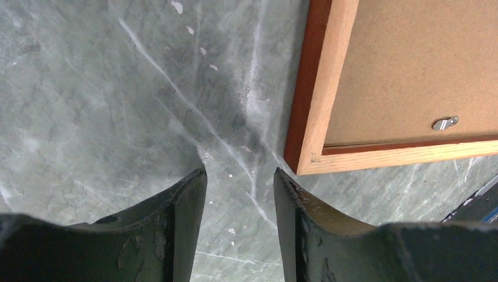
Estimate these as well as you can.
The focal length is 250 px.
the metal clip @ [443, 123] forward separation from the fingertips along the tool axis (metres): 0.044
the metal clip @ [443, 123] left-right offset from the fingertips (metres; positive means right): 0.145
